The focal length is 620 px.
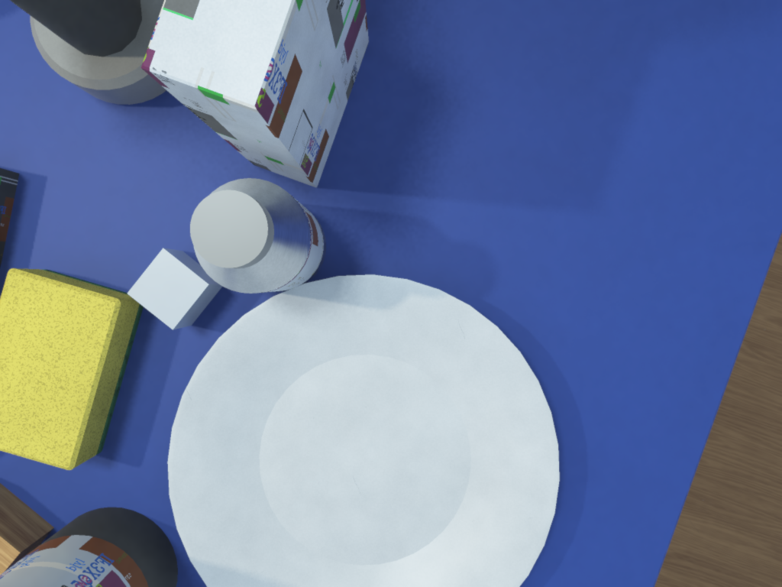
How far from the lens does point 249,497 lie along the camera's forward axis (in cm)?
35.3

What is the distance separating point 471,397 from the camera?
35.2 centimetres

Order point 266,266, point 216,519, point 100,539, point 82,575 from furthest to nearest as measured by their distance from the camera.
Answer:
point 216,519 → point 100,539 → point 82,575 → point 266,266

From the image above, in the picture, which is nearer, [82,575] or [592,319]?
[82,575]

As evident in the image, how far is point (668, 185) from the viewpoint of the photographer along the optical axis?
0.357 metres

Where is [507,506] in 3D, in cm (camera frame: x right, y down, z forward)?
(6.5, 11.9, 34.7)

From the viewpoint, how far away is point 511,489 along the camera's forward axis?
34.7 cm

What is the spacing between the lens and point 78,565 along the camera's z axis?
29.2 cm

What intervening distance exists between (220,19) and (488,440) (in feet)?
0.840

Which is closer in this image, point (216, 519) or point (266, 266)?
point (266, 266)

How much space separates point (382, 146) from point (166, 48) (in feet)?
0.579

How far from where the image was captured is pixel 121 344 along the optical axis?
341 mm

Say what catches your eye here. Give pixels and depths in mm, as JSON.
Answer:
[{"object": "plate", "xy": [363, 445], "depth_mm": 356}, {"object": "box", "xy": [263, 73], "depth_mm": 193}]

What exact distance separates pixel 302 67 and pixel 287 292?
0.135 m

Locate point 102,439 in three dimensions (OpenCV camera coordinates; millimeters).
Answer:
(-165, 83, 354)

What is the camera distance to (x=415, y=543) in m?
0.357

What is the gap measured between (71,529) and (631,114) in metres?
0.385

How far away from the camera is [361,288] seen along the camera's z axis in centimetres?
33.7
